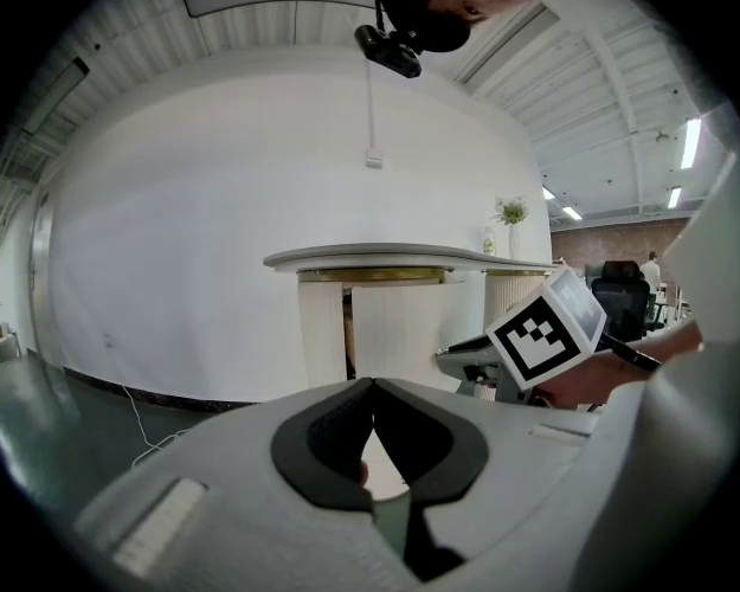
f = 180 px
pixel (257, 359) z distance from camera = 75.3 centimeters
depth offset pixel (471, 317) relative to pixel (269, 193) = 37.1 centimeters
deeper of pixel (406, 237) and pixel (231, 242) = Pixel (406, 237)
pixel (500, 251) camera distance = 111.7 centimeters
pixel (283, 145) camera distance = 69.0 centimeters
